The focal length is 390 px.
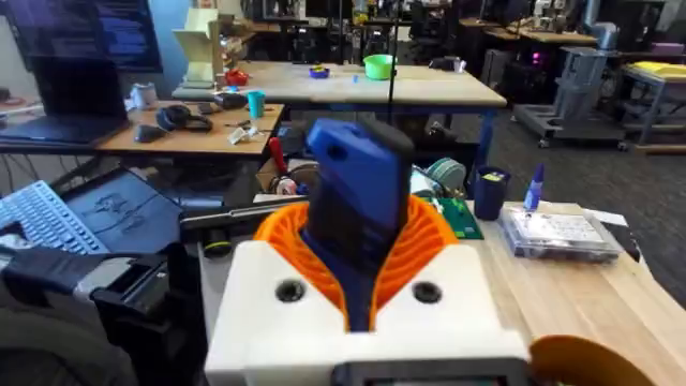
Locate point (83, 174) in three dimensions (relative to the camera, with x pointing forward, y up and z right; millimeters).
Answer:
(2420, 82, -1636)

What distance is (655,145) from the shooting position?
10.566 ft

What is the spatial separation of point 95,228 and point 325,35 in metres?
3.213

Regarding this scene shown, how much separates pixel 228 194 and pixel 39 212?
81.9 centimetres

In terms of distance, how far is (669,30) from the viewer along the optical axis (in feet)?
12.097

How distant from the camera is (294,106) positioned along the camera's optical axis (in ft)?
6.555

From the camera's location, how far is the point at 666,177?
9.177 feet

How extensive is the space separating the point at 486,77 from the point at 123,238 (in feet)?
14.156

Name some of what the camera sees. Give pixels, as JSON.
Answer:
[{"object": "handle", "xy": [353, 204]}]

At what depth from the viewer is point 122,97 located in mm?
1569

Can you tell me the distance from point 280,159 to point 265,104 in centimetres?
80.1

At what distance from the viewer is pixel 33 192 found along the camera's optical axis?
0.812 metres

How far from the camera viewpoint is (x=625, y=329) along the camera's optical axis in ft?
1.846

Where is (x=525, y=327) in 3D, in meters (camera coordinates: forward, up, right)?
(0.561, -0.201, 0.255)

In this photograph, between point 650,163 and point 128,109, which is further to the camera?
point 650,163

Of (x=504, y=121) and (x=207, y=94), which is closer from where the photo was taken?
(x=207, y=94)

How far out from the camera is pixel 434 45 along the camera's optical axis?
4.507 metres
